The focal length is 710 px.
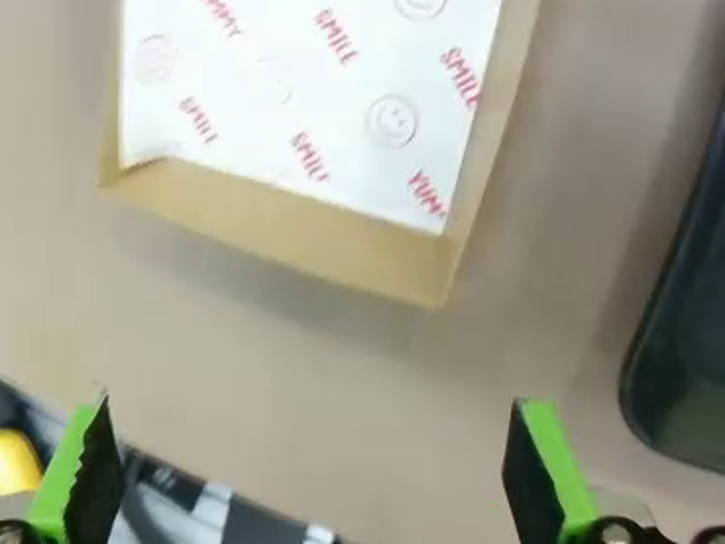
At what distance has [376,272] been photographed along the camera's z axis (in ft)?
0.761

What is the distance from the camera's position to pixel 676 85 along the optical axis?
21.2 centimetres

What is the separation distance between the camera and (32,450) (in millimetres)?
535

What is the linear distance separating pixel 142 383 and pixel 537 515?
234 millimetres

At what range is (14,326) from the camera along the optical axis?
321 mm

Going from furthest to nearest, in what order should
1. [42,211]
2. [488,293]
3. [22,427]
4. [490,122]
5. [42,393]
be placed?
[22,427] > [42,393] > [42,211] > [488,293] > [490,122]

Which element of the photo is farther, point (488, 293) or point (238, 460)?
point (238, 460)

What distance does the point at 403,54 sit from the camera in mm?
229

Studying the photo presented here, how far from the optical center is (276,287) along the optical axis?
275mm

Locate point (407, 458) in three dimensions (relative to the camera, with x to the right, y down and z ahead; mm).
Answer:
(19, 76, 285)

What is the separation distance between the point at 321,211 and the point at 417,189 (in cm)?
3.5

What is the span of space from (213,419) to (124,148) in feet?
0.417

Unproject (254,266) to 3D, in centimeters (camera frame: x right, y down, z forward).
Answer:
(-4.2, -0.2, 27.4)

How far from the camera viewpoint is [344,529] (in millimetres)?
306

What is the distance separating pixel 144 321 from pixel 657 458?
0.720 feet

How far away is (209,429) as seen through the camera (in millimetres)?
307

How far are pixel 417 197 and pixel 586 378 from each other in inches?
3.61

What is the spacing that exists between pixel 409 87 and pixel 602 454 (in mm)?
158

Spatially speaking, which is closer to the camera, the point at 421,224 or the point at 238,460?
the point at 421,224

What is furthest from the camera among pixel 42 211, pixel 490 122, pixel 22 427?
pixel 22 427

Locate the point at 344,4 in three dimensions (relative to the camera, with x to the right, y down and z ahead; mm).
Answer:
(-5, -89, 226)

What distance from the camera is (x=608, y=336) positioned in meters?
0.247

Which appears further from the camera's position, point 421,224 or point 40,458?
point 40,458
